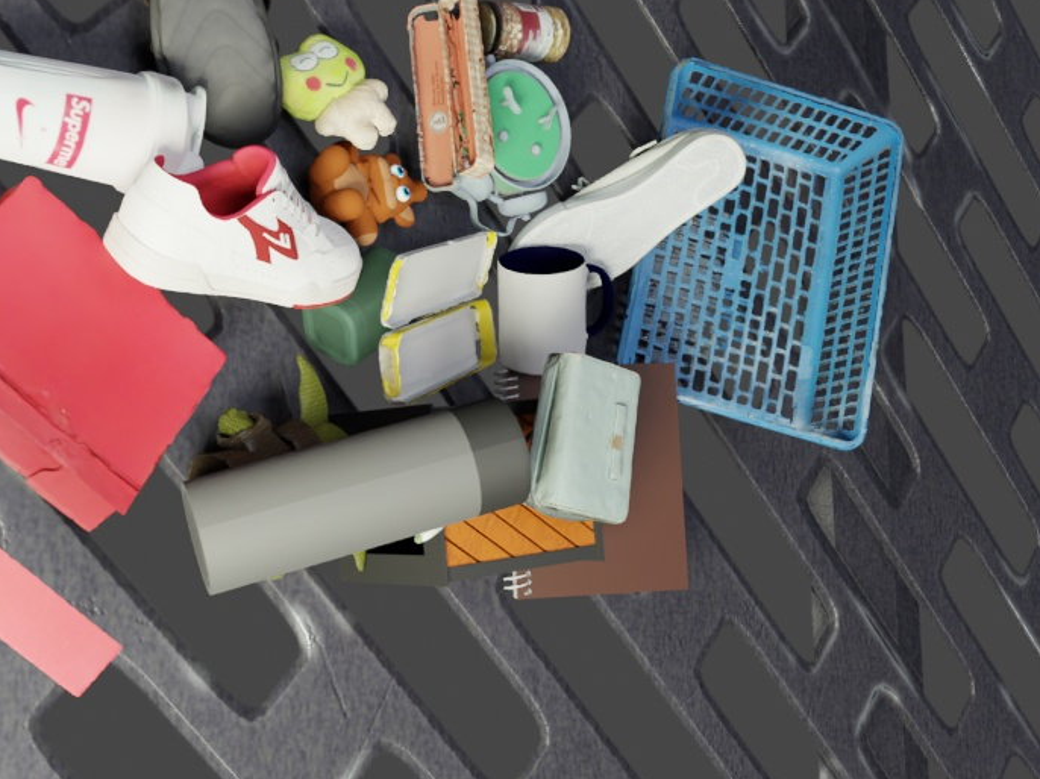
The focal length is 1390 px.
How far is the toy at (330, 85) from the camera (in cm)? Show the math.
Opposite edges: (287, 54), (374, 149)
Physical size across the line of sight ~ 11.0 cm
Size in the image = sqrt((374 - 287)**2 + (149 - 54)**2) = 129 px
Distance = focal length * physical size / size in the image = 1390 * 11.0 / 129 = 118.5 cm
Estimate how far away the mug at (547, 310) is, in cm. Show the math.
Opposite edges: (540, 246), (540, 374)
Physical size across the line of sight ~ 11.8 cm
Size in the image = 374 - 246 = 128 px
Distance = focal length * physical size / size in the image = 1390 * 11.8 / 128 = 128.1 cm
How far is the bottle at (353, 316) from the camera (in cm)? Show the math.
Opposite edges: (306, 342), (400, 256)
Physical size across the line of sight ~ 10.8 cm
Size in the image = sqrt((400 - 306)**2 + (342 - 256)**2) = 127 px
Distance = focal length * physical size / size in the image = 1390 * 10.8 / 127 = 118.2 cm
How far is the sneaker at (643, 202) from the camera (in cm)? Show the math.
Opposite edges: (512, 250), (706, 128)
Physical size across the line of sight ~ 21.9 cm
Size in the image = sqrt((706 - 512)**2 + (250 - 128)**2) = 229 px
Distance = focal length * physical size / size in the image = 1390 * 21.9 / 229 = 132.9 cm
